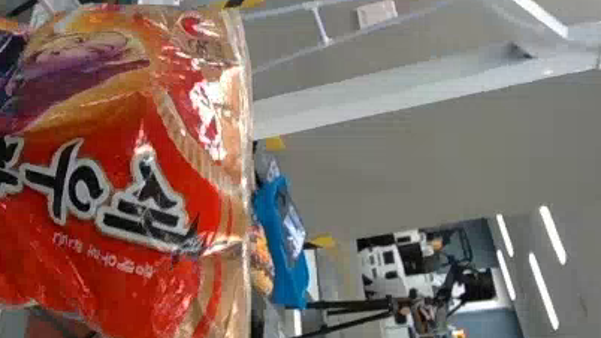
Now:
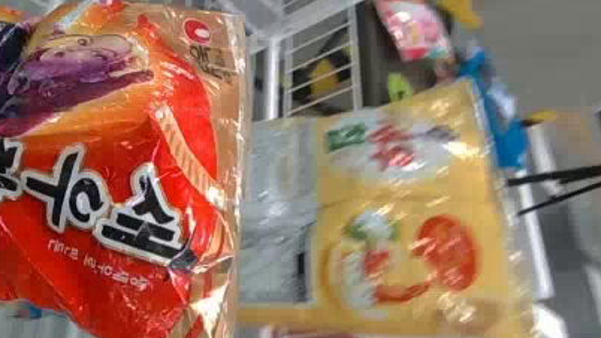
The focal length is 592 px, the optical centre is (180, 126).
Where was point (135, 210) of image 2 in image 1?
moved
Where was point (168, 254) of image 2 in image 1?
moved
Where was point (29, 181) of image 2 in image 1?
moved
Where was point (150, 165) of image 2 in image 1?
moved
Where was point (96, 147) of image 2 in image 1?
moved
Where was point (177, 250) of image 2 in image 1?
moved
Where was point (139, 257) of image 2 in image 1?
moved
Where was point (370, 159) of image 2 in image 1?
out of view
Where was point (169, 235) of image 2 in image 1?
moved
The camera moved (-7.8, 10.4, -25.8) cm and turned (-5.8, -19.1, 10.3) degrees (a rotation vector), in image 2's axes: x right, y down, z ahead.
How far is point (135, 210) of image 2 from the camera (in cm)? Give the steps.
Match in image 1: it moved, so can't triangulate
Depth ~ 16.0 cm
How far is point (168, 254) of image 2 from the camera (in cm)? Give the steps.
Match in image 1: it moved, so can't triangulate
Depth ~ 16.0 cm
